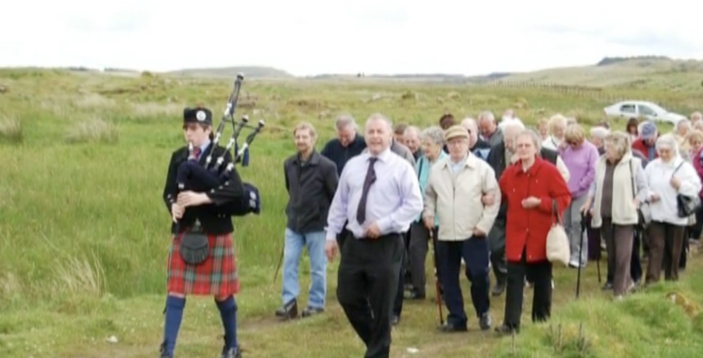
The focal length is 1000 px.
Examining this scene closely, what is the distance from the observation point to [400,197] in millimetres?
7906

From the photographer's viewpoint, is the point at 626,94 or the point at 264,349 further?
the point at 626,94

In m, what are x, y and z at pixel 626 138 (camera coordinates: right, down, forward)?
(3.06, -0.45, 11.19)

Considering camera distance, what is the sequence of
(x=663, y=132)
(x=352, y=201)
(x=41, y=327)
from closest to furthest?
(x=352, y=201)
(x=41, y=327)
(x=663, y=132)

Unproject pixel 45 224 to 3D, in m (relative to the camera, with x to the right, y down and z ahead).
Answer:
(-4.26, 0.63, 14.02)

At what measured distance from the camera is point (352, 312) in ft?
26.4

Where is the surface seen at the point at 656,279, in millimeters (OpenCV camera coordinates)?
(3652, 1210, 12047)

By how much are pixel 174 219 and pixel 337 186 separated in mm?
2751

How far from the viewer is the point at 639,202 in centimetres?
1121

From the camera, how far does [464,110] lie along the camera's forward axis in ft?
152

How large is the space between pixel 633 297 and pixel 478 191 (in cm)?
234

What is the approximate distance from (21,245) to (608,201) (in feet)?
24.2

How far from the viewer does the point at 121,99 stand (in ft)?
149

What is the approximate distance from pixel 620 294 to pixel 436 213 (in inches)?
112

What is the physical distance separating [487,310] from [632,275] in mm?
3348

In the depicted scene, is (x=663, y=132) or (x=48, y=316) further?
(x=663, y=132)

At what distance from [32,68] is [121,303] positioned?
67.2 meters

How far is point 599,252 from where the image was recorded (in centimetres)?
1345

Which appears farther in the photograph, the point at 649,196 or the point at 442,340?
the point at 649,196

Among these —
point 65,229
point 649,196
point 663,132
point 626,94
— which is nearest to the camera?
point 649,196

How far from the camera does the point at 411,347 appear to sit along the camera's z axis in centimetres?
932

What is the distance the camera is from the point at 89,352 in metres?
8.94

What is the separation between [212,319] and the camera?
1049 cm
